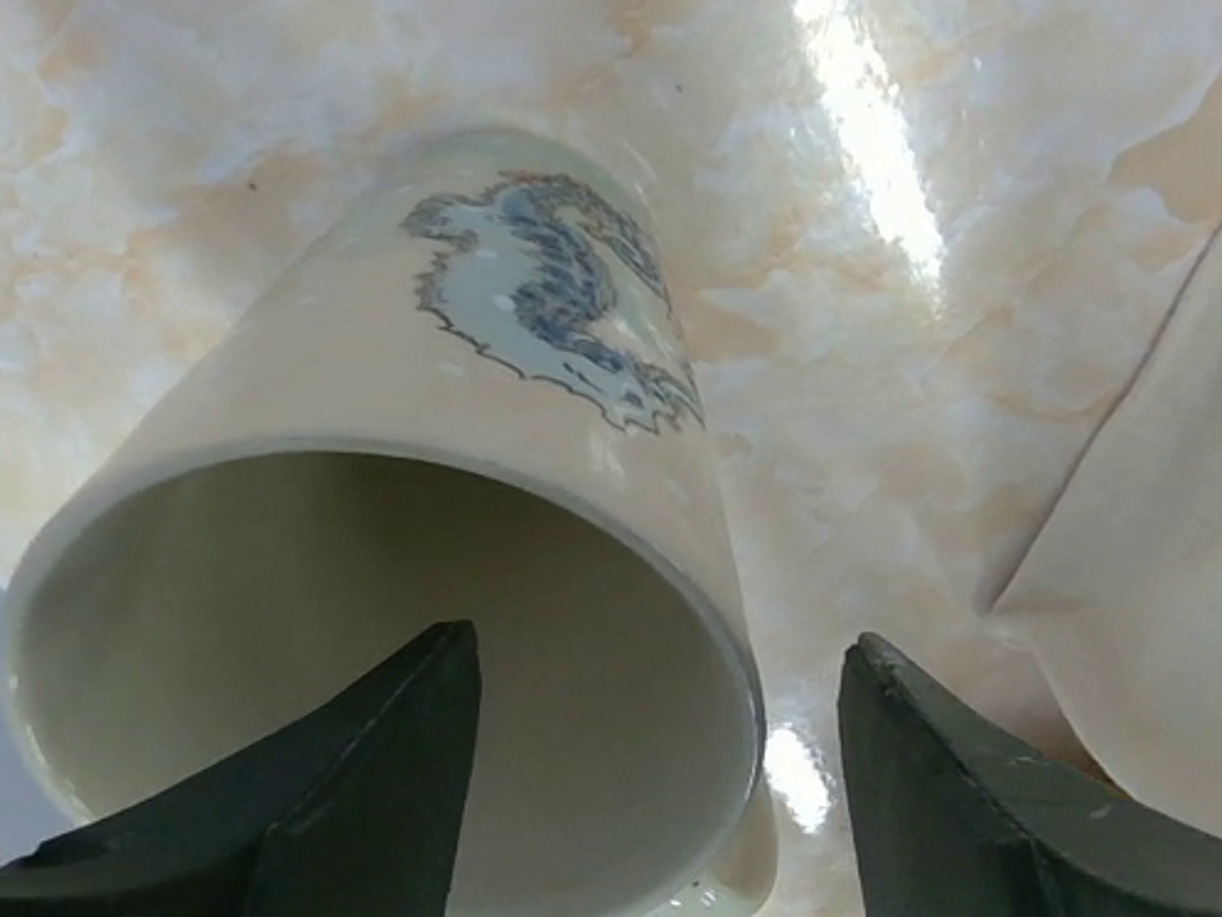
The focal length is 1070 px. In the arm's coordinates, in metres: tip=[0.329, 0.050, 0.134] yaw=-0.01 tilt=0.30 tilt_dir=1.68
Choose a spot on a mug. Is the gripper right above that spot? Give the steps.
Mug: pixel (512, 456)
Spot straight below the gripper: (669, 331)
Offset right in the picture ≈ -0.013 m
Offset up in the picture ≈ 0.044 m, ignoring height (the point only appears below the landing spot because of the viewpoint)
Picture right, in the arm's axes = (cos(yaw), sin(yaw)) = (cos(-0.01), sin(-0.01)) = (1.000, -0.010)
Picture up, in the arm's axes = (-sin(yaw), cos(yaw)) = (0.010, 1.000)
Move = offset right × picture right + offset up × picture up = -0.013 × (1.000, -0.010) + 0.044 × (0.010, 1.000) = (-0.013, 0.044) m
Goal = tip + move = (0.329, 0.050) + (-0.013, 0.044) = (0.316, 0.094) m
Length of the move = √((-0.013)² + 0.044²) = 0.046 m
Lined up (within 0.02 m)? 0.046 ≥ 0.02, so no
